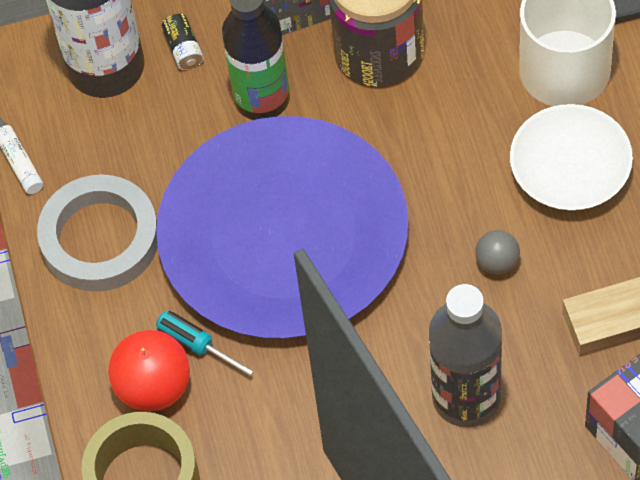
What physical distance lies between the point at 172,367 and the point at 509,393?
301 millimetres

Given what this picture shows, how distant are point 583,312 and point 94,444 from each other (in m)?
0.449

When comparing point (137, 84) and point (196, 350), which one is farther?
point (137, 84)

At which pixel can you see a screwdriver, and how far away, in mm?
(191, 337), 2157 mm

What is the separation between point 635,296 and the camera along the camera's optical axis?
7.039ft

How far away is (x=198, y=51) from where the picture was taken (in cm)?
230.3

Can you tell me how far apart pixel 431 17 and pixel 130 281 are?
1.307 feet

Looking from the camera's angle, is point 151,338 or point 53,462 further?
point 53,462

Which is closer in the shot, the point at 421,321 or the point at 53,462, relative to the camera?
the point at 421,321

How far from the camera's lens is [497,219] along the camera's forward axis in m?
2.220

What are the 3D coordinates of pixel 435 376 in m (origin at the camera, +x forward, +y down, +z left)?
(2.065, 0.117, -0.099)

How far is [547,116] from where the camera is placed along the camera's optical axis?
2244 millimetres

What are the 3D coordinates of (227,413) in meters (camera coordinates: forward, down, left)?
(2.144, 0.155, 0.083)

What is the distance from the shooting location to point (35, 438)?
292.1cm

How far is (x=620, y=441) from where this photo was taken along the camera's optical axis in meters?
2.056

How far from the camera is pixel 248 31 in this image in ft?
7.113

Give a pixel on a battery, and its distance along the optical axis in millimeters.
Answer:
(182, 41), 2304 millimeters

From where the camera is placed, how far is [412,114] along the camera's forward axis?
228.0 cm

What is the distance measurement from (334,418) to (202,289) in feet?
1.150
